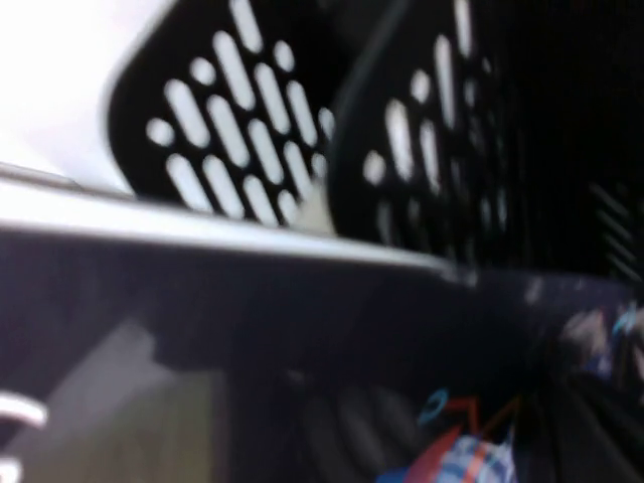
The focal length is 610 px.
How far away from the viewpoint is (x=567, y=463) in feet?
0.28

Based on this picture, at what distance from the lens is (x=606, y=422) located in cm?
9.5

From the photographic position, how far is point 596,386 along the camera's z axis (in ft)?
0.35

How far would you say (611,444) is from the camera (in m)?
0.09

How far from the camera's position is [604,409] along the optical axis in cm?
9.9

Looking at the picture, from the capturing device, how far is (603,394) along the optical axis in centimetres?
10.4
